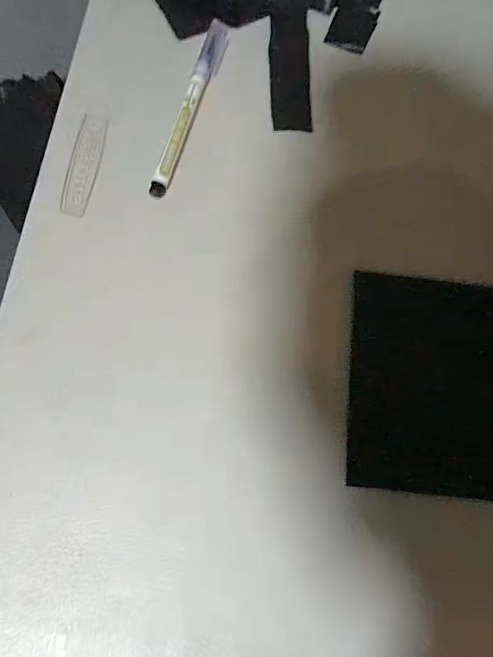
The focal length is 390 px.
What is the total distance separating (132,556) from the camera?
0.228m

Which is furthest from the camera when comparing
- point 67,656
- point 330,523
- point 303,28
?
point 303,28

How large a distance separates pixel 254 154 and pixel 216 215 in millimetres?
51

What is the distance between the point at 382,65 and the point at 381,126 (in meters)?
0.050

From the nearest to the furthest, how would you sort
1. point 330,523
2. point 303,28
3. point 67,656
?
1. point 67,656
2. point 330,523
3. point 303,28

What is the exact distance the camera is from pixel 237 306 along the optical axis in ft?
0.887

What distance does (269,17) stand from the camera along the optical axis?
273mm

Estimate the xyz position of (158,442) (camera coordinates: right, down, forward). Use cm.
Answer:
(-5.7, 7.2, 24.9)

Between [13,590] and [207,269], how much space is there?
0.213 metres

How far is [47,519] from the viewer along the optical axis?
8.77 inches

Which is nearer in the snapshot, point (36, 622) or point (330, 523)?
point (36, 622)

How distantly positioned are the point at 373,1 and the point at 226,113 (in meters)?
0.158

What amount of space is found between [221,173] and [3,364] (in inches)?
7.26

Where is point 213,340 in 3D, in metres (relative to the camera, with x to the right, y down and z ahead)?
(-0.023, 0.007, 0.267)

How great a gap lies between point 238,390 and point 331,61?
10.02 inches

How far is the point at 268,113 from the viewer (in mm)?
269

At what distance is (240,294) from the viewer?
0.887 feet

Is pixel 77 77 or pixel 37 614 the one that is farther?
pixel 77 77

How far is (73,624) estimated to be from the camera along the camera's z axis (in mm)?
210

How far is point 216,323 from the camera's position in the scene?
26.7cm

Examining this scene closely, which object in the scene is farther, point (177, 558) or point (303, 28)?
point (303, 28)

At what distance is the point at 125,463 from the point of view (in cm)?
24.1

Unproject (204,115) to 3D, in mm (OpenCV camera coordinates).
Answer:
(-30, -150, 261)
